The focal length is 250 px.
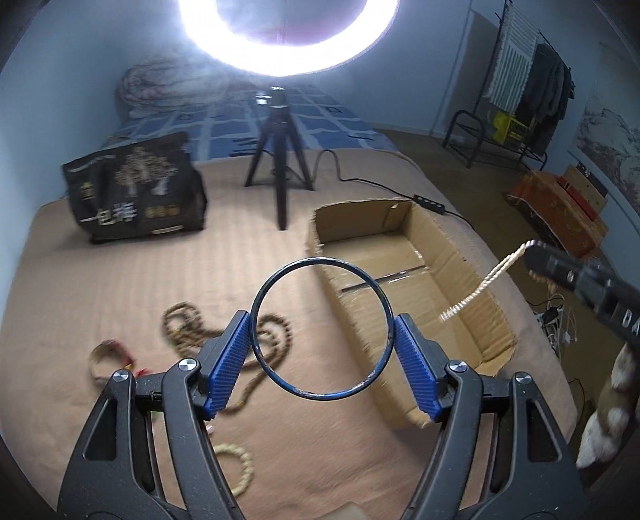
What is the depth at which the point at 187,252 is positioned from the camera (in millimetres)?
308

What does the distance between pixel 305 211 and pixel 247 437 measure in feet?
1.085

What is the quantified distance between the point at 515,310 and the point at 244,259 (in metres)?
0.438

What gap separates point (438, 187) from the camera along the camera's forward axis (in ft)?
4.042

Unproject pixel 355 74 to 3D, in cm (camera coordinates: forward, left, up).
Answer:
(133.4, -23.1, 119.9)

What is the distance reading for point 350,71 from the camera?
1.309m

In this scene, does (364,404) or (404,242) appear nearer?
(364,404)

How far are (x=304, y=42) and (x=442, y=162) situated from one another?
1.581 metres

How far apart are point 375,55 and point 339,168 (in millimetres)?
1398

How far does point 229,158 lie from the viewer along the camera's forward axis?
488 millimetres

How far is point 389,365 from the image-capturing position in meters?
0.237

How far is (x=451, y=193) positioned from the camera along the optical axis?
1202 mm

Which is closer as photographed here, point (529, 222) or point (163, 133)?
point (163, 133)

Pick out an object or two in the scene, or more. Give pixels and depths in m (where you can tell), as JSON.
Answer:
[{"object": "black printed bag", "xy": [136, 192], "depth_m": 0.268}, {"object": "pale bead bracelet", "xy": [244, 468]}, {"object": "thin dark blue bangle", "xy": [376, 296]}, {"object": "brown bead necklace", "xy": [188, 332]}, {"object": "tan bracelet", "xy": [106, 352]}, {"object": "open cardboard box", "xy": [492, 344], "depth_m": 0.235}]

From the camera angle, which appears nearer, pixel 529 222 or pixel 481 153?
pixel 529 222

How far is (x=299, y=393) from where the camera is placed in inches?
3.98

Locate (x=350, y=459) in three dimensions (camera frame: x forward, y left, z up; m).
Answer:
(0.171, -0.027, -0.195)

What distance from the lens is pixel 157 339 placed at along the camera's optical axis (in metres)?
0.220
